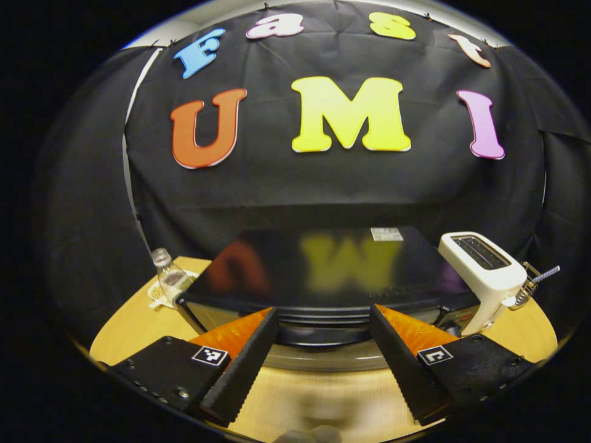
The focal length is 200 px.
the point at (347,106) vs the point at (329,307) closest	The point at (329,307).
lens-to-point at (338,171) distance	0.491 m.
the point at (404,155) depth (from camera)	0.446 m.
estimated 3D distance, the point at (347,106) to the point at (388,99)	0.125 m.
